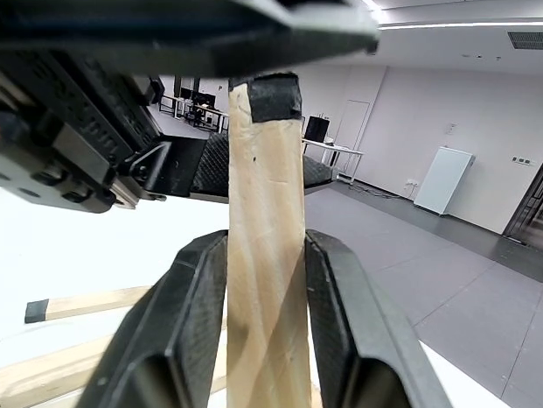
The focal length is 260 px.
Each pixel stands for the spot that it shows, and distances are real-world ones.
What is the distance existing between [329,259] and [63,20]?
8.3 centimetres

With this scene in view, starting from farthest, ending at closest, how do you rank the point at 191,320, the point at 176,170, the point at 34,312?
the point at 34,312 → the point at 176,170 → the point at 191,320

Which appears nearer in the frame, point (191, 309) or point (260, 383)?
point (191, 309)

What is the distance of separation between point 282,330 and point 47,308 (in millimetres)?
336

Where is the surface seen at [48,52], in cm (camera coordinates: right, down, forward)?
(-6.8, -4.6, 8.2)

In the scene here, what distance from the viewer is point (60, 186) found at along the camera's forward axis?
0.310 feet

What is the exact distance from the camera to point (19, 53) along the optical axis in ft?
0.24

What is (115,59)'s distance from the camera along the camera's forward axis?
62 millimetres

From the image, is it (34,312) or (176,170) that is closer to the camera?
(176,170)

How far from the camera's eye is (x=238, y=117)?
0.10 metres

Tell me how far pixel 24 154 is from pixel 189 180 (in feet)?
0.19

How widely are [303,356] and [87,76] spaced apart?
0.12 meters

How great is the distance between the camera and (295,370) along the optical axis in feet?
0.28

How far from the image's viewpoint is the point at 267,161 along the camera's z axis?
94 millimetres

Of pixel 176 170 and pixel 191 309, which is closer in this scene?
pixel 191 309

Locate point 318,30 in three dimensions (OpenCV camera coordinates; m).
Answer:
(0.011, -0.040, 0.063)

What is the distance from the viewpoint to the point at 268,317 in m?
0.09

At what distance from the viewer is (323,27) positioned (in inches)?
2.51

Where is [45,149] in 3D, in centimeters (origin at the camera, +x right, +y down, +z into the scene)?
(-7.1, -1.7, 8.4)

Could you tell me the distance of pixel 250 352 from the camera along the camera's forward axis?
8.6 cm

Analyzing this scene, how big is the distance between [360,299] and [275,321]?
0.121ft

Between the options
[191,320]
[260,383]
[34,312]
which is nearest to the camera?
[191,320]
